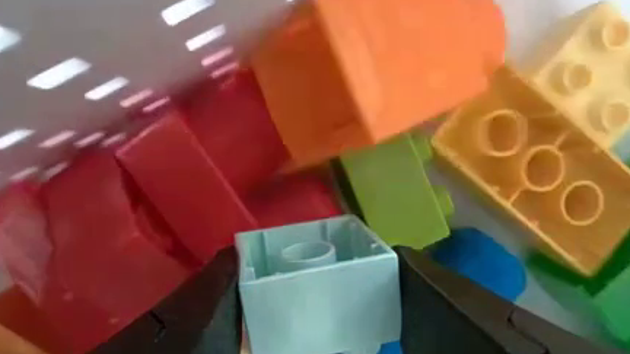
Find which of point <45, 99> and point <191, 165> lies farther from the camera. point <191, 165>
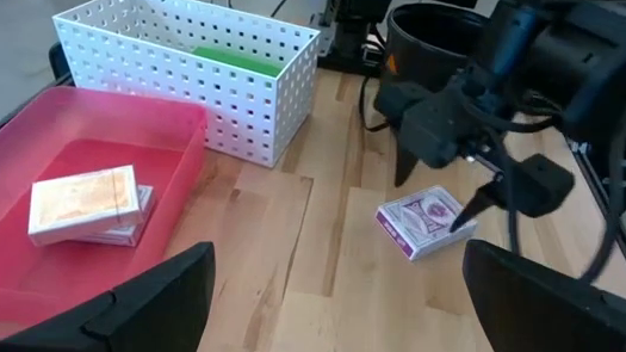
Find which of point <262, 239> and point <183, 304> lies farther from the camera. point <262, 239>
